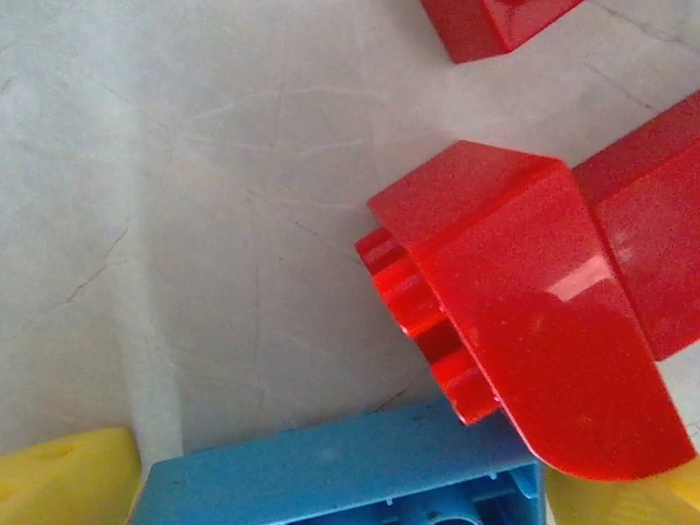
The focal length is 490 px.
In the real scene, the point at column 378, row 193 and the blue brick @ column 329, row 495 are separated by 0.048 m, point to point.
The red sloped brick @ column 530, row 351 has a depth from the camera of 0.060 m.
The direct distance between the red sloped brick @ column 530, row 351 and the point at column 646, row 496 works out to 0.027 m.
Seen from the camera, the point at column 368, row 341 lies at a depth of 0.090 m.
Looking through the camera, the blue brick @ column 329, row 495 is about 0.074 m away.
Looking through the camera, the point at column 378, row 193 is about 0.082 m away.
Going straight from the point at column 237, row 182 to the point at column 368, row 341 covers 0.037 m.
